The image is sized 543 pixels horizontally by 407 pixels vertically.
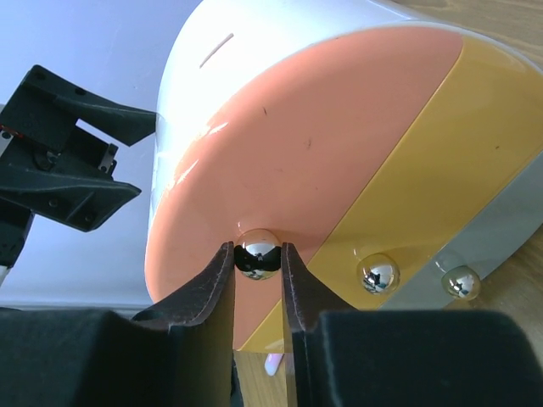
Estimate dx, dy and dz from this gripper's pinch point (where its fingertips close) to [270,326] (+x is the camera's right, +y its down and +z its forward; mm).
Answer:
(4, 59, 68)

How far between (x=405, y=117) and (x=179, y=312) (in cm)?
11.3

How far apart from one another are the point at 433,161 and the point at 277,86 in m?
0.09

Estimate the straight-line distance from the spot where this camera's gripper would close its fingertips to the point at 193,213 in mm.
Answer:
33

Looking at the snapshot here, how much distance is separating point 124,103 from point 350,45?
1.974ft

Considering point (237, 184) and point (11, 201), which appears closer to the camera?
point (237, 184)

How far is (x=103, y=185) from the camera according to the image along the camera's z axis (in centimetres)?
25.3

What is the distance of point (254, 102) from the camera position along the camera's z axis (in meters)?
0.12

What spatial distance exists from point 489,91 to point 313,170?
7.9 centimetres

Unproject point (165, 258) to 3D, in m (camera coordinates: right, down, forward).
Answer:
(-0.049, 0.024, 0.152)

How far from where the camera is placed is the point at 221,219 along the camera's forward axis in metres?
0.14

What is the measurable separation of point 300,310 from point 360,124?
0.273 feet

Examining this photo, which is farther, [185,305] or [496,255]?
[496,255]

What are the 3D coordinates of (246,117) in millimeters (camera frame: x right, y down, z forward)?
(-10, -31, 117)

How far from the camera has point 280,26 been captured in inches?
5.37

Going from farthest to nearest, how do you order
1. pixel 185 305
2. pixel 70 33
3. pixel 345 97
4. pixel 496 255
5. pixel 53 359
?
pixel 70 33, pixel 496 255, pixel 345 97, pixel 185 305, pixel 53 359

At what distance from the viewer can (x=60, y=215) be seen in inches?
11.02

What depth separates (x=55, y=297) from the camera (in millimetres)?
861

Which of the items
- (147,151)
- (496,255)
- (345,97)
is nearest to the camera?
(345,97)

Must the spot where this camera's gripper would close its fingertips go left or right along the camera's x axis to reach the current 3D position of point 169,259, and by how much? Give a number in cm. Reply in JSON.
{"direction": "left", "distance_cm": 4.2}

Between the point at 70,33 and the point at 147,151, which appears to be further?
the point at 147,151

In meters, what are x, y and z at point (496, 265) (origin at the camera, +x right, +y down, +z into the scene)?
(0.166, 0.045, 0.245)

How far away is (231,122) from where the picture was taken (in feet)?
0.39

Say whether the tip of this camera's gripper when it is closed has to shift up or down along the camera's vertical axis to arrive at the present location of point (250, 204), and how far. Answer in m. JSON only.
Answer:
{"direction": "up", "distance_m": 0.020}

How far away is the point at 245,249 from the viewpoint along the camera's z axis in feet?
0.46

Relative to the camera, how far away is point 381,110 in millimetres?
130

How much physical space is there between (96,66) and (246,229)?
566mm
